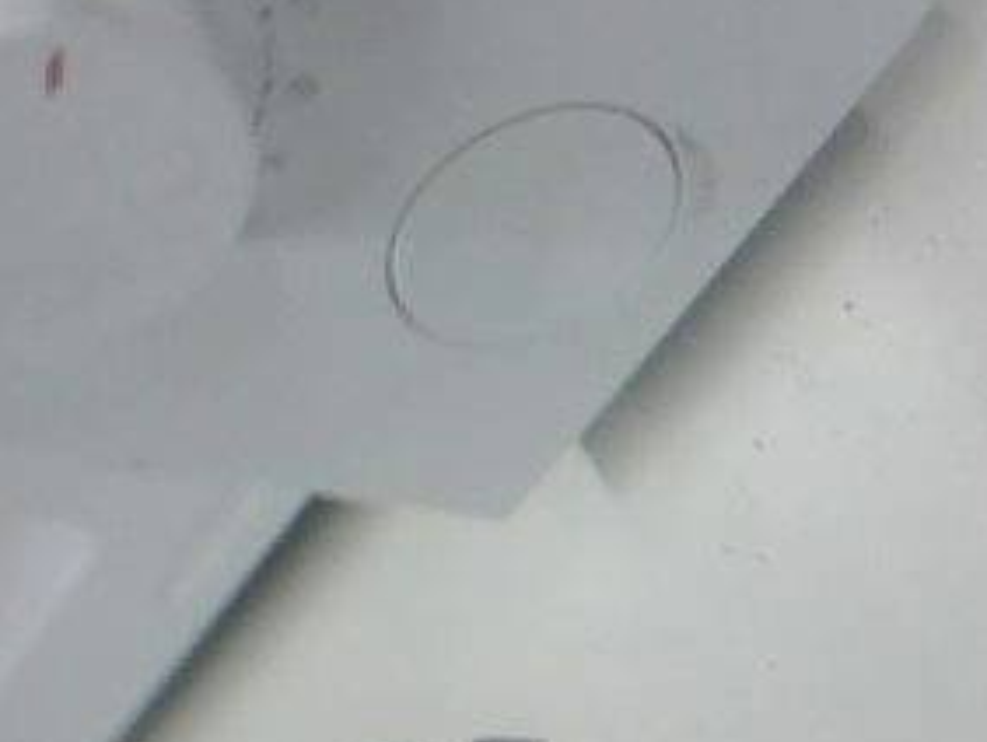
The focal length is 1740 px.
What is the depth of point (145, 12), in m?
0.151
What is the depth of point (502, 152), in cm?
18.1
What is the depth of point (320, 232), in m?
0.179
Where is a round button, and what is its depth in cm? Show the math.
Position in the image: (551, 208)
Edges: (396, 302), (669, 151)
Size in the image = sqrt((669 - 396)^2 + (302 - 151)^2) = 312 px
Actual size: about 3.4 cm
Distance from the camera = focal length * actual size / size in the image = 1740 * 3.4 / 312 = 19.0 cm
